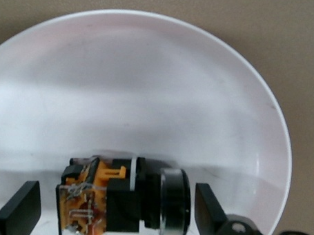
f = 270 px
Measured sideways from the fingers, the position of the orange switch @ column 123, row 198 is 0.003 m to the right.
The distance from the camera to the orange switch @ column 123, row 198 is 0.133 m.
